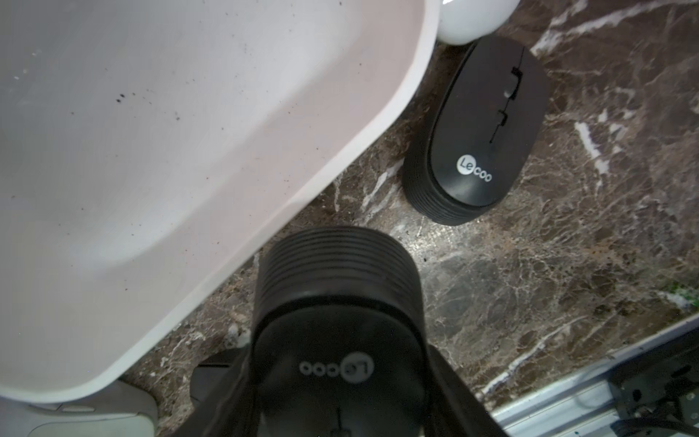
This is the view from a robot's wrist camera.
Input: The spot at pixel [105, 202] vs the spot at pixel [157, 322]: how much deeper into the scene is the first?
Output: 5.0 cm more distance.
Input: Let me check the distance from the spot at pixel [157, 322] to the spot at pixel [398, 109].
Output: Looks like 12.1 cm.
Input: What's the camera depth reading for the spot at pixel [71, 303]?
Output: Depth: 14.8 cm.
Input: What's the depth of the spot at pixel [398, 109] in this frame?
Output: 8.5 cm.
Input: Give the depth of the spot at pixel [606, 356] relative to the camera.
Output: Somewhere near 18.6 cm.
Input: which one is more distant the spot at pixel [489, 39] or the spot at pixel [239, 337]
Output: The spot at pixel [239, 337], by depth.
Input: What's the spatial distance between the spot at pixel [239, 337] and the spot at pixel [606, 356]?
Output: approx 27.5 cm
